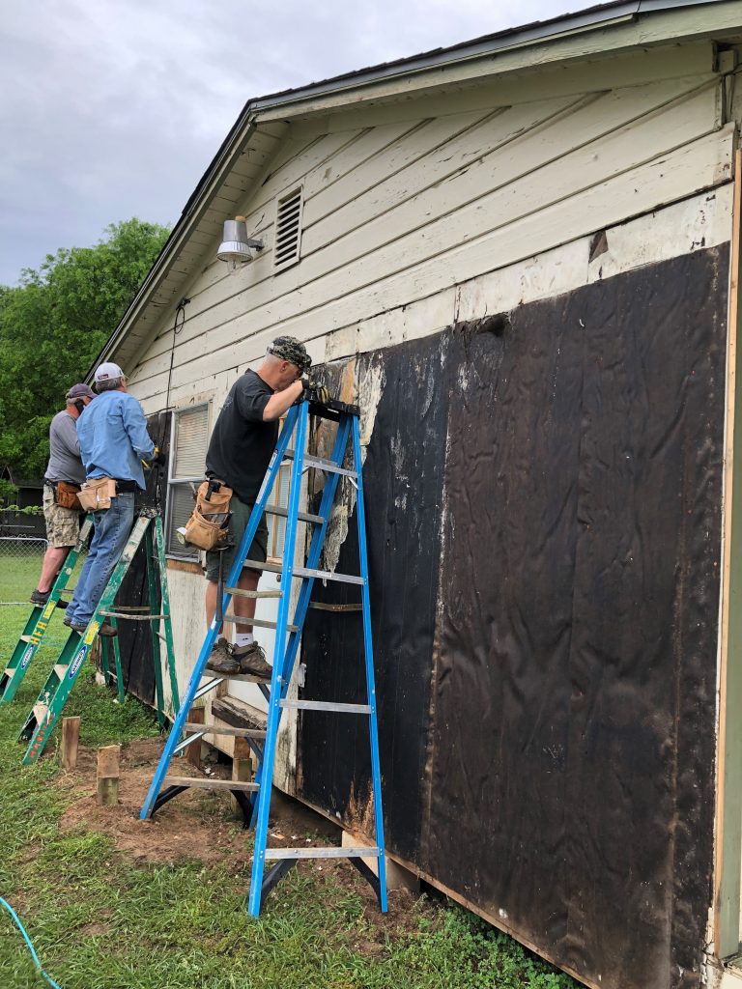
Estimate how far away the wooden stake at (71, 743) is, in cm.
457.4
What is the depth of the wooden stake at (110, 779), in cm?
400.4
